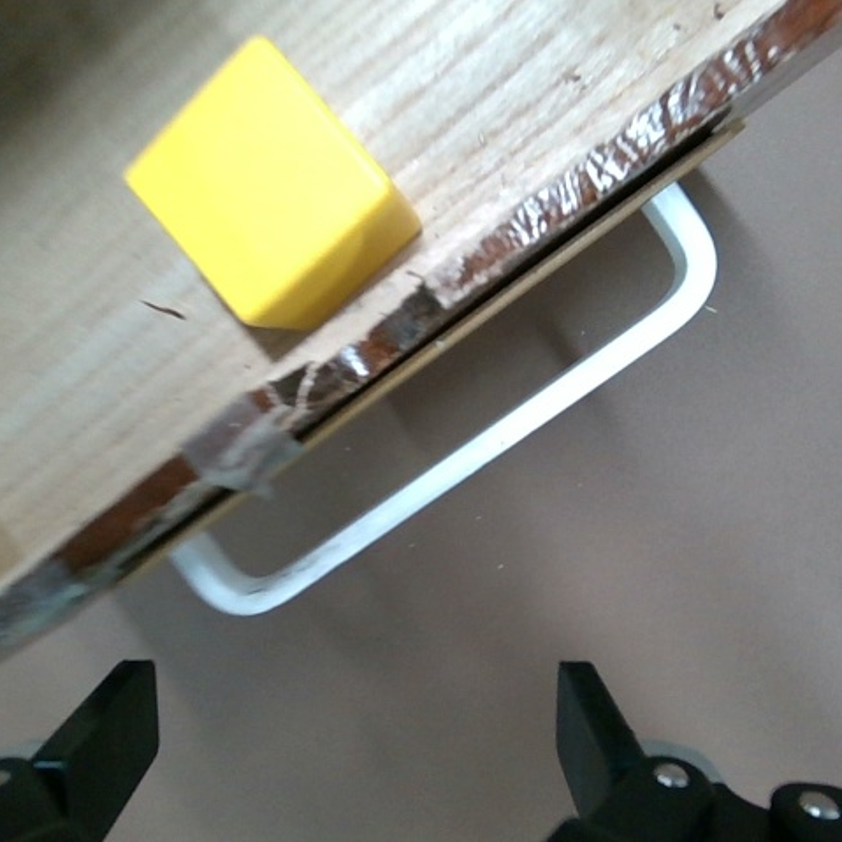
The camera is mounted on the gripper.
Would the white handle be on the right or left hand side of a person facing the camera head-on?
right

Seen through the front of a slide of this image, which side holds the yellow block at x=259, y=181, right or left?
left

Which border of the frame, right or left, lies nearest the white handle?
left

